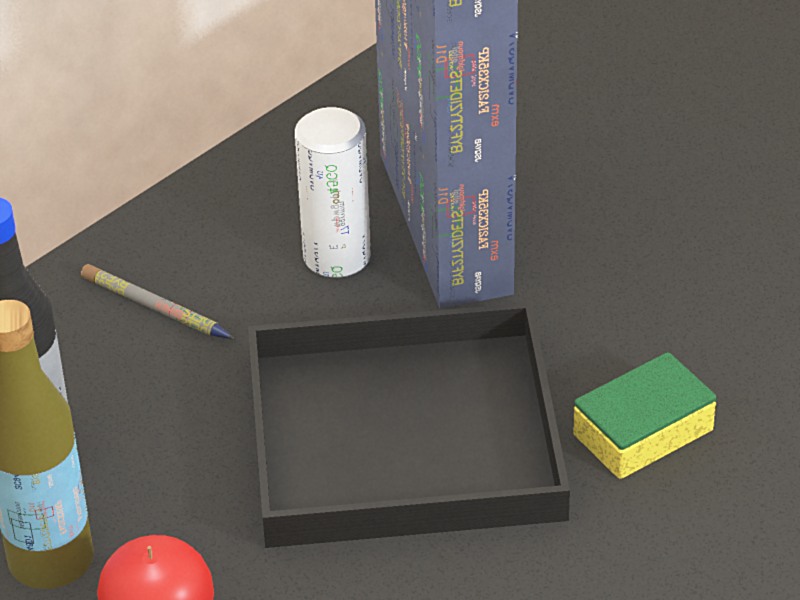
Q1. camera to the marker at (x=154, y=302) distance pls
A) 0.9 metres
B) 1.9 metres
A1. B) 1.9 metres

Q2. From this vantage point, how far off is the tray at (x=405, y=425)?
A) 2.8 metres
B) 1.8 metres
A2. B) 1.8 metres

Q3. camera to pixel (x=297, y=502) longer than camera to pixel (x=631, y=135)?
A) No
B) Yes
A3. A) No

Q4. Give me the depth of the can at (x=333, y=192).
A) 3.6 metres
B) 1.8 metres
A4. B) 1.8 metres

